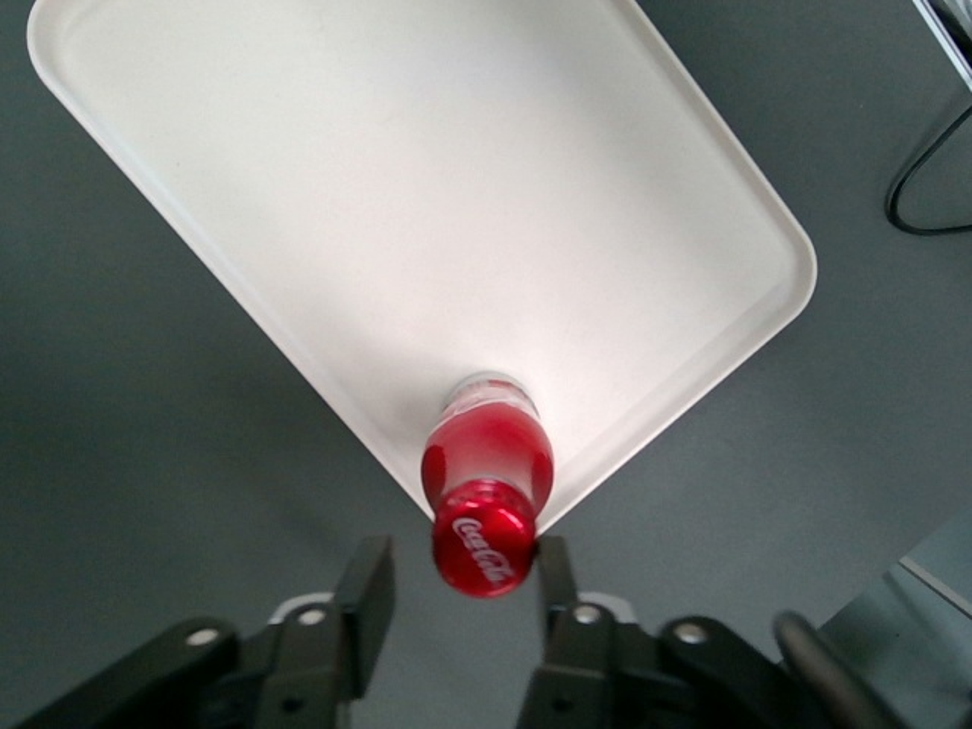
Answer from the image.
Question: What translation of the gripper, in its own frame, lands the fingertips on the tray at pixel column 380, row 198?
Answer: 50 mm to the left, 120 mm up, 166 mm forward

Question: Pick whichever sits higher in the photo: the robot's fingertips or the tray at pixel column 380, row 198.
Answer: The tray at pixel column 380, row 198

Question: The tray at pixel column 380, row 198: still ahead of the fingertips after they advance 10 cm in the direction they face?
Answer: Yes

